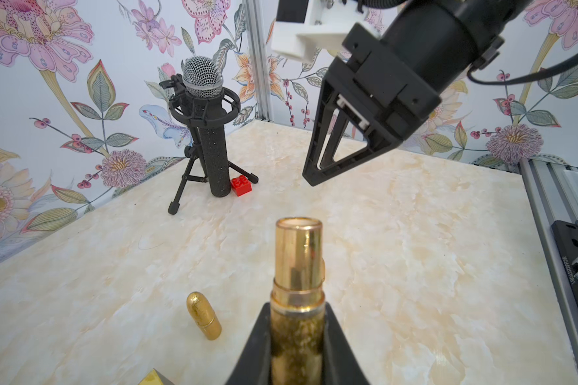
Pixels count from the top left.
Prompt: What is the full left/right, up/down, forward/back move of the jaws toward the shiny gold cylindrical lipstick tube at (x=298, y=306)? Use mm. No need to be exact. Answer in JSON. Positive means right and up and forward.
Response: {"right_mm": 0, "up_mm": 24, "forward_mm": -14}

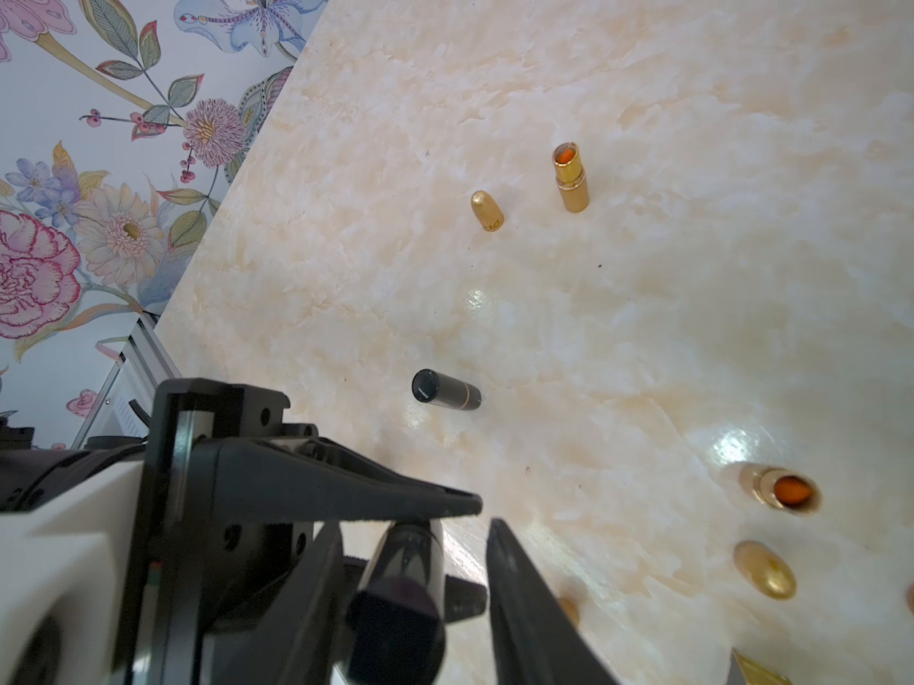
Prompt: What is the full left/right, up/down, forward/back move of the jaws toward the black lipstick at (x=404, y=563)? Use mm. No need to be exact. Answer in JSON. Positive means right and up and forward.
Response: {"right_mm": -3, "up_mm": 0, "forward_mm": -4}

